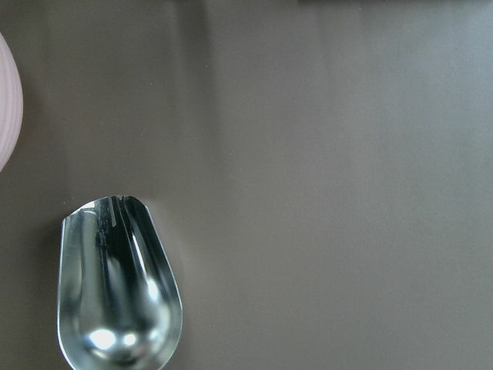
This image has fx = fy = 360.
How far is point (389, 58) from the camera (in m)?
0.325
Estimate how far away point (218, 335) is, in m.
0.323
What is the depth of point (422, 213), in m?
0.333
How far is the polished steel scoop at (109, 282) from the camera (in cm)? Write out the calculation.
True size ≈ 9.2 cm
Endpoints: (58, 282), (175, 282)
Size in the image = 175 − 58 = 117 px
Depth = focal length × true size ÷ size in the image = 360 × 9.2 ÷ 117 = 28.3 cm
